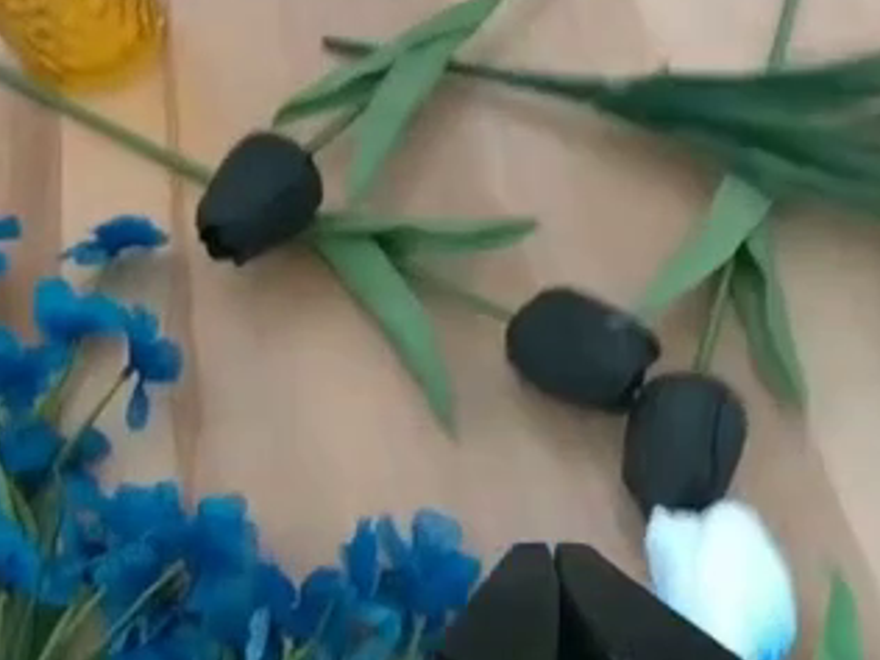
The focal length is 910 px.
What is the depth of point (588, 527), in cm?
27.0
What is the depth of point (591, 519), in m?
0.270
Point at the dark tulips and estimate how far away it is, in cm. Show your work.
Pixel: (683, 435)
Edges: (685, 371), (685, 508)
Size in the image = 508 − 371 = 137 px
Physical size ≈ 4.0 cm
Depth = focal length × physical size ÷ size in the image = 910 × 4.0 ÷ 137 = 26.6 cm
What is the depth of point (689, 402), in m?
0.254
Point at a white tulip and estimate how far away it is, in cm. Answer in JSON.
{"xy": [719, 575], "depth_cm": 22.9}
